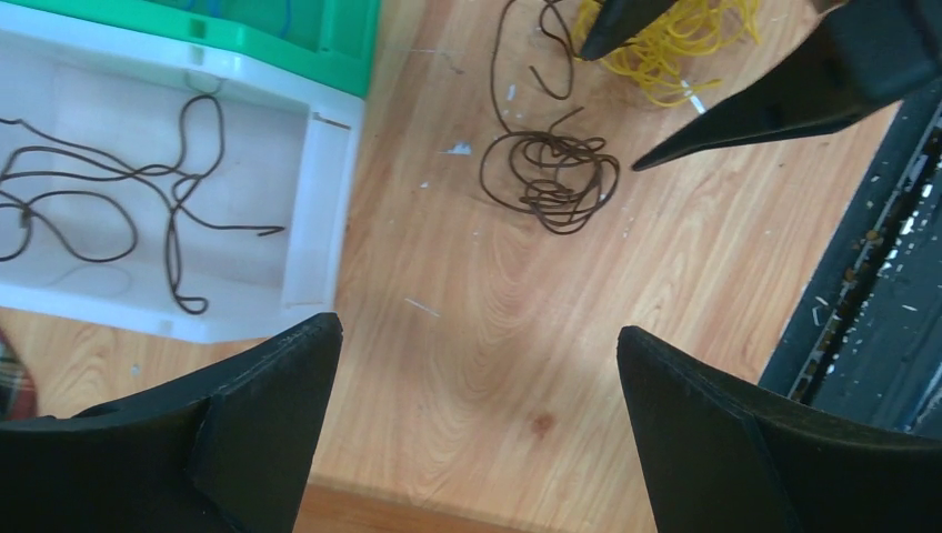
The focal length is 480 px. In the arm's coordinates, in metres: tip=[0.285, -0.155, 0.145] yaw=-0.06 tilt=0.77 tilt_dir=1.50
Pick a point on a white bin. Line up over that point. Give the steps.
White bin: pixel (99, 82)
Going straight down, the gripper lands at: (478, 278)
Error right in the picture ≈ -0.207 m
Error up in the picture ≈ 0.105 m
Picture right, in the arm's axes = (cos(yaw), sin(yaw)) = (cos(-0.06), sin(-0.06)) = (0.998, -0.060)
Picture up, in the arm's axes = (-sin(yaw), cos(yaw)) = (0.060, 0.998)
Move = error right × picture right + error up × picture up = -0.207 × (0.998, -0.060) + 0.105 × (0.060, 0.998) = (-0.200, 0.117) m
Goal = tip + move = (0.285, -0.155) + (-0.200, 0.117) = (0.085, -0.038) m
Length of the move = √((-0.200)² + 0.117²) = 0.232 m
Already lined up (within 0.02 m)? 0.232 ≥ 0.02, so no
